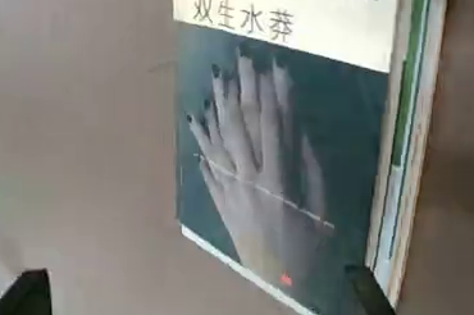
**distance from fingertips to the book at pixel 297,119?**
0.143 m

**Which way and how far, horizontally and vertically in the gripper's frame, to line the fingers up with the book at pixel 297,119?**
0.048 m right, then 0.026 m up

